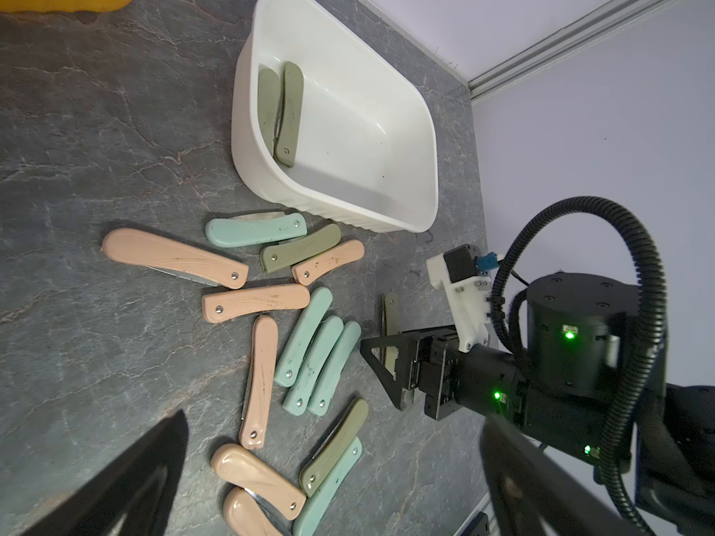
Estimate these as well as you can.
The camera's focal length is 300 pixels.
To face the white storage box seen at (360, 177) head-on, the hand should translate 0.046 m to the right and 0.009 m up.
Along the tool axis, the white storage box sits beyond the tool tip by 0.314 m.
